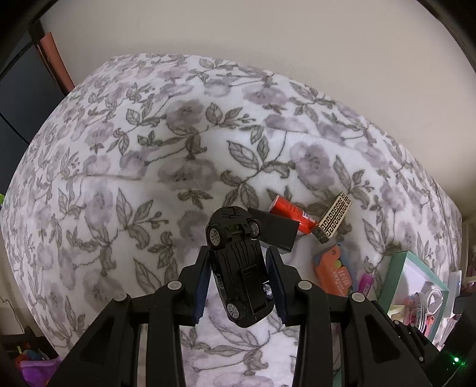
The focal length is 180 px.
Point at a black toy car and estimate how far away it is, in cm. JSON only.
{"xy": [237, 261], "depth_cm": 10.3}
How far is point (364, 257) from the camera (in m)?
0.19
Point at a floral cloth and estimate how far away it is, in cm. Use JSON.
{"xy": [116, 188], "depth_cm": 20.3}
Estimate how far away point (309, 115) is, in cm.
26.2
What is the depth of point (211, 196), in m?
0.21
